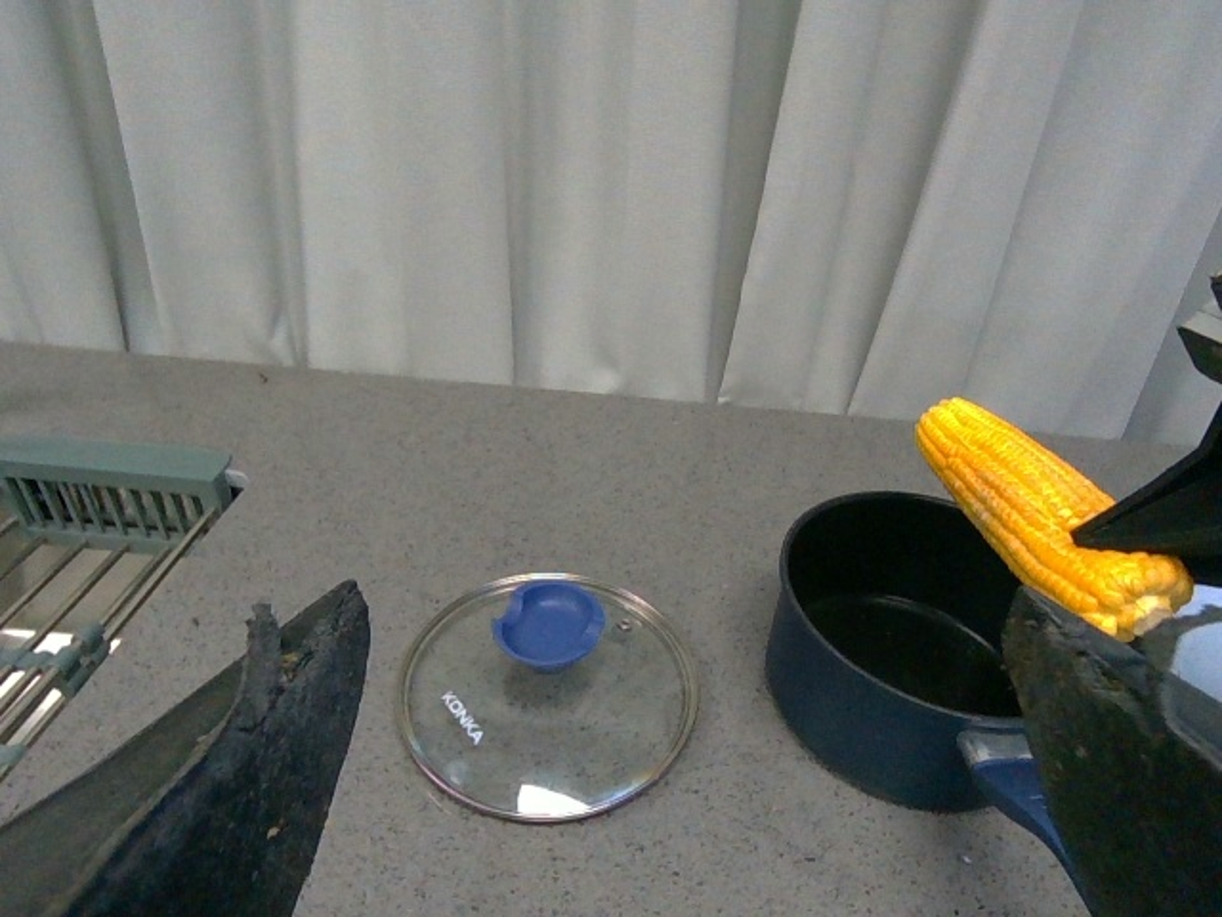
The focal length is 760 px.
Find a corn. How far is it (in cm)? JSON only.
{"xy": [1020, 491], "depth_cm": 29.6}
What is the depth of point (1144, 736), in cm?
7.5
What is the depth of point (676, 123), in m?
0.59
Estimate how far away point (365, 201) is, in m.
0.65
